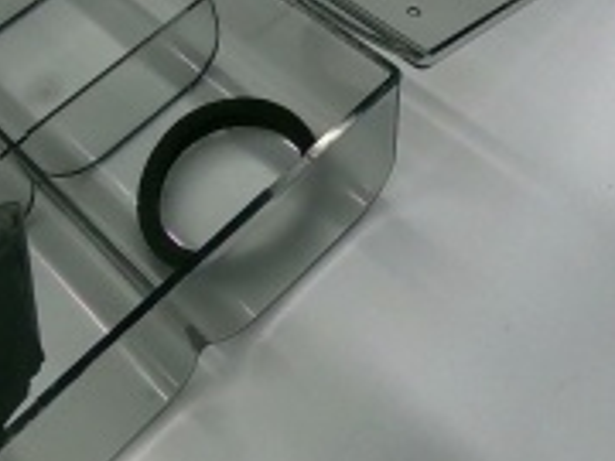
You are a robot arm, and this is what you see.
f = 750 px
Question: What distance separates the surface at (486, 380) from the camera? Use a full sentence.
Answer: The surface at (486, 380) sits 15.9 cm from the camera.

Question: What distance separates the surface at (353, 186) from the camera? Use a full sentence.
Answer: The surface at (353, 186) sits 16.1 cm from the camera.

Question: What distance separates the surface at (268, 203) from the camera? Use a full sentence.
Answer: The surface at (268, 203) sits 13.3 cm from the camera.

Question: What distance separates the surface at (353, 322) from the camera? Use a full sentence.
Answer: The surface at (353, 322) sits 16.8 cm from the camera.

Question: What distance separates the surface at (480, 445) from the camera? Use a full sentence.
Answer: The surface at (480, 445) sits 15.4 cm from the camera.

Question: What distance separates the surface at (165, 257) from the camera? Use a full sentence.
Answer: The surface at (165, 257) sits 17.0 cm from the camera.

Question: Tell me the distance from the viewpoint to the surface at (131, 418). Use a full sentence.
Answer: The range from the camera to the surface at (131, 418) is 15.2 cm.

